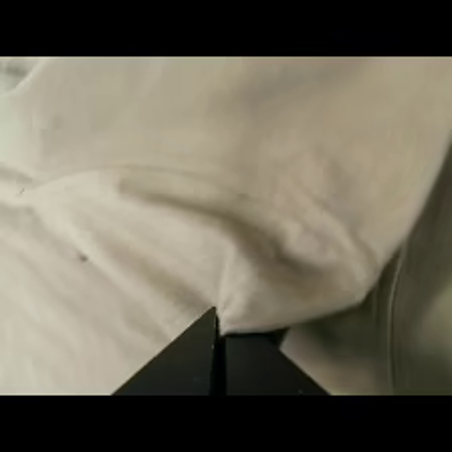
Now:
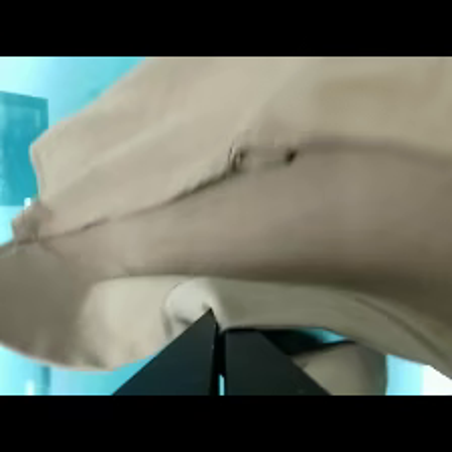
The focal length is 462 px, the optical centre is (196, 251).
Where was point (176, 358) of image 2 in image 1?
on the gripper
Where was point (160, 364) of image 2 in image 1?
on the gripper
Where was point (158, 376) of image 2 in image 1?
on the gripper
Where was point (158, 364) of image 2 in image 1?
on the gripper
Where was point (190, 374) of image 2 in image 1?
on the gripper
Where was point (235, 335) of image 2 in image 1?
on the gripper
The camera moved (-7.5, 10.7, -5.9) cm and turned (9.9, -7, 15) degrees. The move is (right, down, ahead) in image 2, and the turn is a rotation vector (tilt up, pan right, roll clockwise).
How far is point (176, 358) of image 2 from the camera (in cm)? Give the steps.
Same point in image 1: it moves with the camera, so can't triangulate
Depth ≈ 12.2 cm
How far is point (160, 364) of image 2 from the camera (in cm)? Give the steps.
Same point in image 1: it moves with the camera, so can't triangulate
Depth ≈ 11.8 cm
